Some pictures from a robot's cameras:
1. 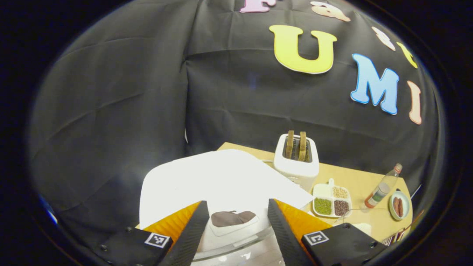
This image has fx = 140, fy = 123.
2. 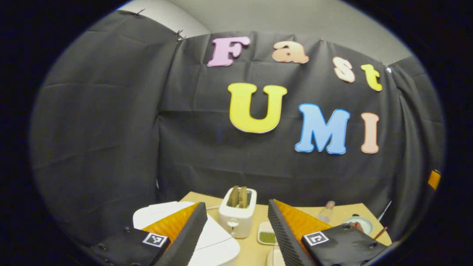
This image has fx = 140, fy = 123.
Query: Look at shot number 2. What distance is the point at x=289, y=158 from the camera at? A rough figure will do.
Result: 32 inches
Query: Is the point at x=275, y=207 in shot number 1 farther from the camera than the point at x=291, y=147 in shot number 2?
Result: No
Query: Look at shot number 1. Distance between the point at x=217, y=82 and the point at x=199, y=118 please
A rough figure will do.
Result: 12 inches
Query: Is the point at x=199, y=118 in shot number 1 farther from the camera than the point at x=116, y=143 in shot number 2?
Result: Yes
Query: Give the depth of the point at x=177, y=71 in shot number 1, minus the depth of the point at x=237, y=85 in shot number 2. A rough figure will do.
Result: -6 inches
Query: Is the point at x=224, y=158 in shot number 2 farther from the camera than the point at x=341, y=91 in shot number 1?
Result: Yes
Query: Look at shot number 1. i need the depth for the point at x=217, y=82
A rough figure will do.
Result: 30 inches
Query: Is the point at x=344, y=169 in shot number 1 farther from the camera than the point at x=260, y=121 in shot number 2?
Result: No
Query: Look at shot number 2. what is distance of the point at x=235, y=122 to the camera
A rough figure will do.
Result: 34 inches
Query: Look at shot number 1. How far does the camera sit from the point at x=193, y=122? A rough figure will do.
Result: 36 inches
